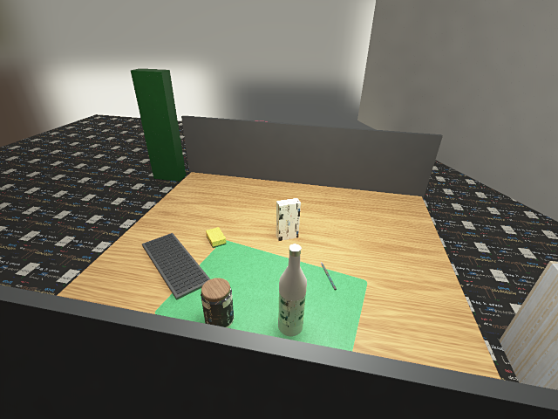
- farther one between pixel (215, 318) and the keyboard at pixel (175, 265): the keyboard at pixel (175, 265)
- camera range to the bottle at pixel (292, 295): 0.795 m
- nearest to cam (the jar at pixel (217, 302)|pixel (240, 246)): the jar at pixel (217, 302)
- deeper object, the sponge at pixel (215, 237) vs pixel (190, 278): the sponge at pixel (215, 237)
- pixel (200, 280) camera depth: 1.046 m
- pixel (327, 255)/pixel (207, 321) closer to camera: pixel (207, 321)
- measured depth of pixel (245, 143): 1.689 m
